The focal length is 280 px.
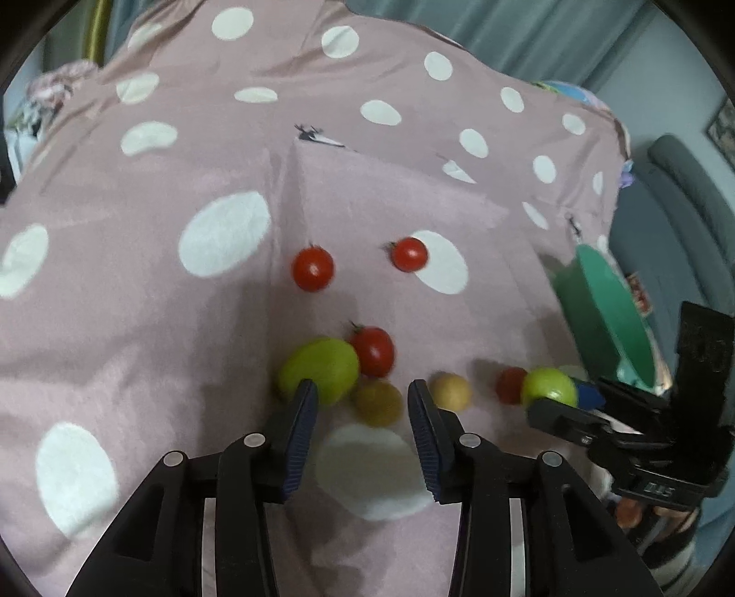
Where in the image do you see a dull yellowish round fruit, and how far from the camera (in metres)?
[379, 402], 0.147 metres

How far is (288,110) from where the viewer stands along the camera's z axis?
307 mm

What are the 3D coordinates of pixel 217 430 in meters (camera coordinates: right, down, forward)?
(-0.067, 0.053, 0.108)

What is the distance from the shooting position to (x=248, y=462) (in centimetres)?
6.6

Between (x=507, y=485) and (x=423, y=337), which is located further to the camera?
(x=423, y=337)

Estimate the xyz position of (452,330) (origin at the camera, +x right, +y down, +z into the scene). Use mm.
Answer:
(69, 14, 217)

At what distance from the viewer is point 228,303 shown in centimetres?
13.7

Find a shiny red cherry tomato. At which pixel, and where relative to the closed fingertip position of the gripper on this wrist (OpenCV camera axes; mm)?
[375,352], offset (6, -13, 28)

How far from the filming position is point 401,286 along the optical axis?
219 millimetres

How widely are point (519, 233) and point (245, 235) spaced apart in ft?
0.977

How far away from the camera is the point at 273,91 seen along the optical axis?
1.063 feet

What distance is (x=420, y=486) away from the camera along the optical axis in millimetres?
118

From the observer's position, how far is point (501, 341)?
22.7 cm

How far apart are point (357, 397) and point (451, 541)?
101 millimetres

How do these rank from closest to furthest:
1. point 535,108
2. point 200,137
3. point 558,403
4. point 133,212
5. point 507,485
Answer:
1. point 507,485
2. point 558,403
3. point 133,212
4. point 200,137
5. point 535,108

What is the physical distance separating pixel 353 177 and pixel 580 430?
0.259m

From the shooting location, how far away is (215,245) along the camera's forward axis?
0.518 ft

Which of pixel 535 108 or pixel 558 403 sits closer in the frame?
pixel 558 403

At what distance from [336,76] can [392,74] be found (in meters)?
0.104
